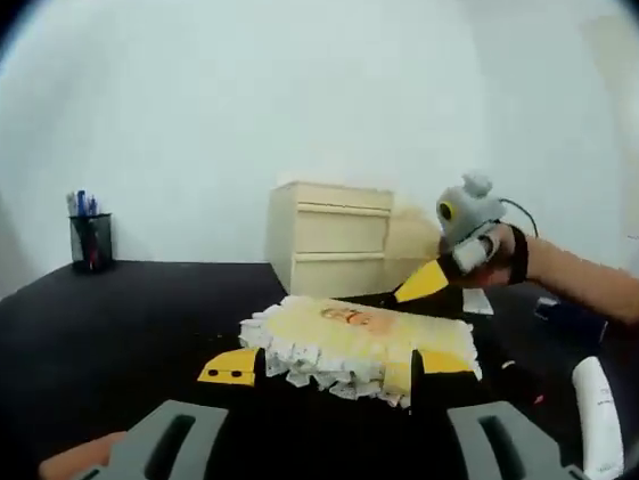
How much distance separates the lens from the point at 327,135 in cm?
48.6

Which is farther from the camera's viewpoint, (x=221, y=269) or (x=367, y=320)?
(x=221, y=269)

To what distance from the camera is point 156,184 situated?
1.276ft

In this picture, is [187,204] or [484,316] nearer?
[484,316]

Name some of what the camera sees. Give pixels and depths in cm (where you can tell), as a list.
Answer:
- black table (133,310): 20.3 cm
- pen holder (88,240)
- dark bottle (567,314)
- cream drawer cabinet (333,242): 30.0 cm
- white tube (595,408)

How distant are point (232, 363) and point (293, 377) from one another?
68mm

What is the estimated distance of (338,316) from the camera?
0.677 ft

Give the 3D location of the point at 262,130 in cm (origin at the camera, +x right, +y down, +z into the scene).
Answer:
(-11.7, -22.0, 44.3)

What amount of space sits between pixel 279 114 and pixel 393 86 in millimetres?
314

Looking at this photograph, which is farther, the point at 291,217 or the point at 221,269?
the point at 221,269

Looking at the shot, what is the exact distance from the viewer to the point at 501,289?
0.341 meters

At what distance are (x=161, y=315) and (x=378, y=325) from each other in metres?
0.221

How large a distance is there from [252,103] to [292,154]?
0.142 metres

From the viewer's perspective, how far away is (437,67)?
54.7 cm

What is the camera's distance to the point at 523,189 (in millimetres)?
568

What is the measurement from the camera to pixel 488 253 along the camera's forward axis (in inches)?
7.84

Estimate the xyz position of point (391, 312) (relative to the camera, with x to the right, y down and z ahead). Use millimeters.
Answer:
(68, 70, 217)

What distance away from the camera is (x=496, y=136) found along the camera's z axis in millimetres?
638
